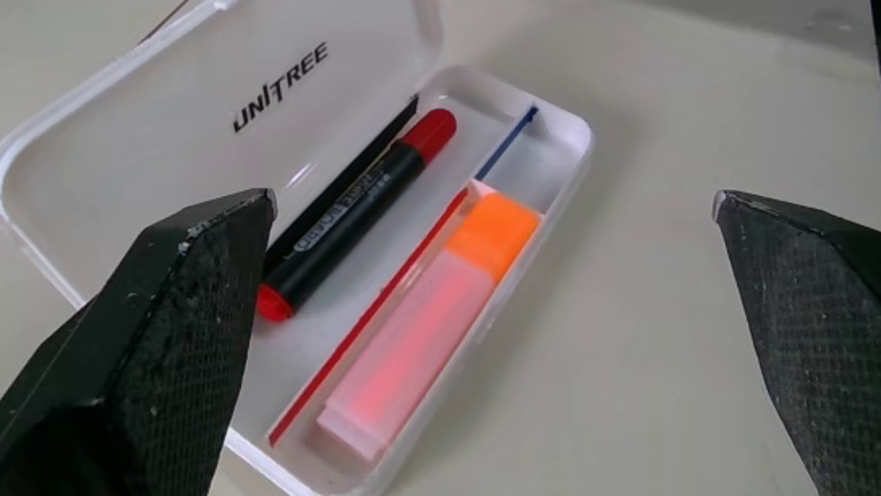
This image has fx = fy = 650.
The depth of the red marker at (360, 205) is 26 cm.
From the viewpoint of this photo, the thick pink-and-orange marker at (431, 336) is 23 cm away.
